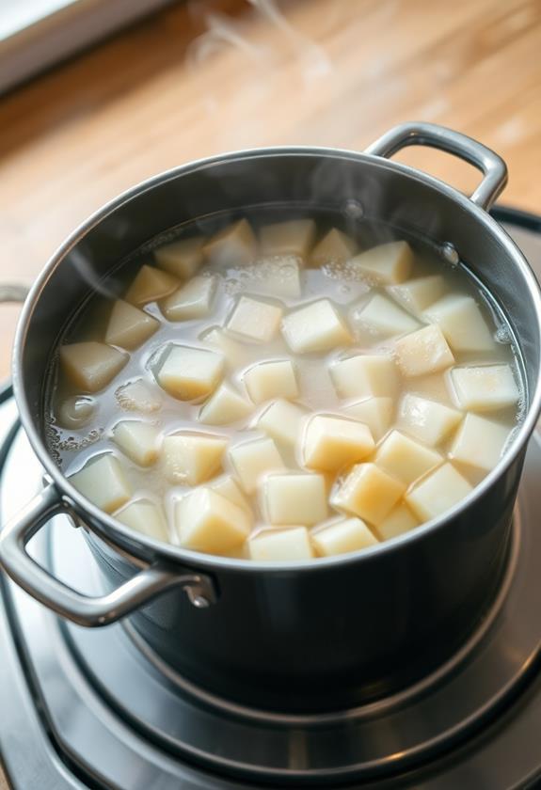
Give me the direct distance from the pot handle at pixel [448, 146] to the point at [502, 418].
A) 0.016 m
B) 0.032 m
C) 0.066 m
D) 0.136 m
D) 0.136 m
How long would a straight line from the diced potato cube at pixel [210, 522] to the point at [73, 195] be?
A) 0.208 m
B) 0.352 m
B) 0.352 m
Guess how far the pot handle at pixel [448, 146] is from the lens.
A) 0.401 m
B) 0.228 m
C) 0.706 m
C) 0.706 m
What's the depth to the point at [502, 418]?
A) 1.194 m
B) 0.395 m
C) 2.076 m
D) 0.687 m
D) 0.687 m
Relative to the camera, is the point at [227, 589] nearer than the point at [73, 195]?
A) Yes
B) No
A) Yes
